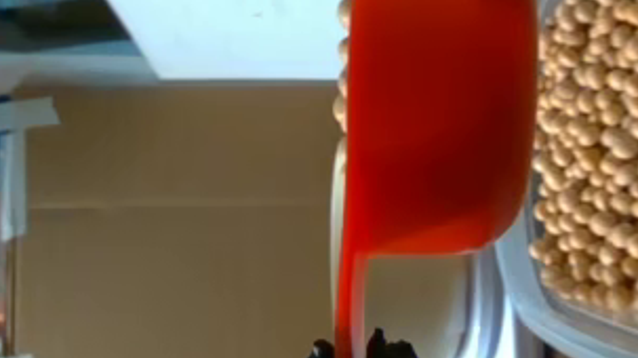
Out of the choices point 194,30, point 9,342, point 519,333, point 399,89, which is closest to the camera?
point 399,89

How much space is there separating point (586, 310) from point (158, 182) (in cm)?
108.7

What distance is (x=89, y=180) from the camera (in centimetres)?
121.5

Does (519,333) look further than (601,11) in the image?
Yes

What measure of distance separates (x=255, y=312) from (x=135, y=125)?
39.4 cm

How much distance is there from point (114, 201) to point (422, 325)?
93.7 centimetres

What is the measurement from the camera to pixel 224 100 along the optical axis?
123.2cm

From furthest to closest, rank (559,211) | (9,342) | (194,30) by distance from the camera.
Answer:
1. (9,342)
2. (194,30)
3. (559,211)

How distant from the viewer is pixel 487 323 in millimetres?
379

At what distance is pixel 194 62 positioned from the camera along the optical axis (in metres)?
1.11

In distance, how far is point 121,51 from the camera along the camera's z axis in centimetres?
123.1

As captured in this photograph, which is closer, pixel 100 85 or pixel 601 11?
pixel 601 11

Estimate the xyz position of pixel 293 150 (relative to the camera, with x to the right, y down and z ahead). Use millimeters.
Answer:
(-44, -52, 1233)

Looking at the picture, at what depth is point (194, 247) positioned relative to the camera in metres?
1.21

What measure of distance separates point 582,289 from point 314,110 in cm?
106.1

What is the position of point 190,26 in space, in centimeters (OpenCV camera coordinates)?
(-17.5, -20.9, 93.6)

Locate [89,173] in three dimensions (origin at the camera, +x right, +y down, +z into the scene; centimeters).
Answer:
(-40.3, -1.0, 121.5)

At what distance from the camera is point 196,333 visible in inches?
47.44

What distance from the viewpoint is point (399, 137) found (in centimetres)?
9.4

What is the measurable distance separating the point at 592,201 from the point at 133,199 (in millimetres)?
1094

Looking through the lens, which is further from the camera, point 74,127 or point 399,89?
point 74,127

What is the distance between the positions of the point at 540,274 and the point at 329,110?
3.422 ft

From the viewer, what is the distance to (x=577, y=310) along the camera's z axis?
0.636 feet
